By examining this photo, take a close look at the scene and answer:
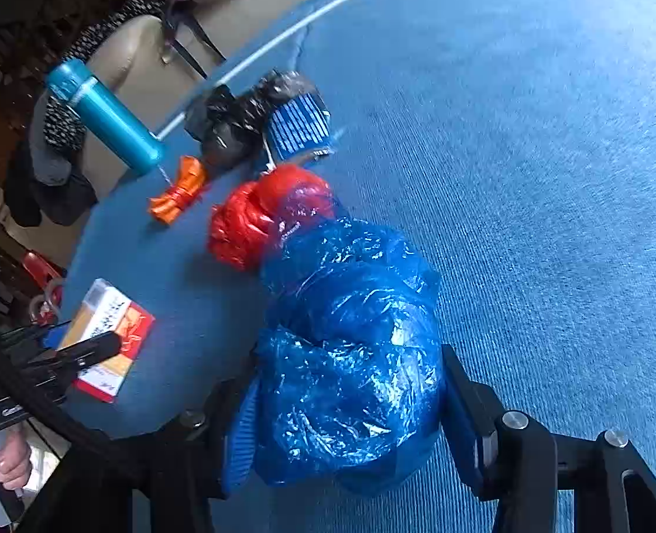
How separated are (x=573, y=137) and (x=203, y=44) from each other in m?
0.863

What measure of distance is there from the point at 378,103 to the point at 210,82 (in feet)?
1.548

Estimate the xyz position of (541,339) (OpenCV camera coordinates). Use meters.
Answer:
(0.072, 0.025, 0.104)

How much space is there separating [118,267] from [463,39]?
0.385 metres

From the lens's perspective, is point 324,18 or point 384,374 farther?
point 324,18

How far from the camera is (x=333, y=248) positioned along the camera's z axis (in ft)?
0.411

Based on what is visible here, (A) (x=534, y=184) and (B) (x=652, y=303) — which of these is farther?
(A) (x=534, y=184)

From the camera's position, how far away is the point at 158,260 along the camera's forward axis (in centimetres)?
28.0

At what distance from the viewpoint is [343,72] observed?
28.8cm

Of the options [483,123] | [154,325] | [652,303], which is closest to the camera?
[652,303]

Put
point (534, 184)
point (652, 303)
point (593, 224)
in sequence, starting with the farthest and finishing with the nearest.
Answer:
1. point (534, 184)
2. point (593, 224)
3. point (652, 303)

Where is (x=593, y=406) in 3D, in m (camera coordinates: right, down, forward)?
(0.081, 0.045, 0.083)

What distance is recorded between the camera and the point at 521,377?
10.2cm

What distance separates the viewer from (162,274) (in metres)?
0.264

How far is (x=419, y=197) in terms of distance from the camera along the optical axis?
16.6 cm

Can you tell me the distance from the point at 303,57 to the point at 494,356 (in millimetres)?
391

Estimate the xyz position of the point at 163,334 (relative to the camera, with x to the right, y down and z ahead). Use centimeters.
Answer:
(-11.2, 4.7, 22.4)

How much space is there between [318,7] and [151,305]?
0.553 meters

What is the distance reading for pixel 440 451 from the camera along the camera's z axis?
0.109 metres

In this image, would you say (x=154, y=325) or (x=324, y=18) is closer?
(x=154, y=325)

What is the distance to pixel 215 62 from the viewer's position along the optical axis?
29.79 inches

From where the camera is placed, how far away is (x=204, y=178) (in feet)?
1.043

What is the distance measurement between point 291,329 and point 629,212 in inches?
5.35
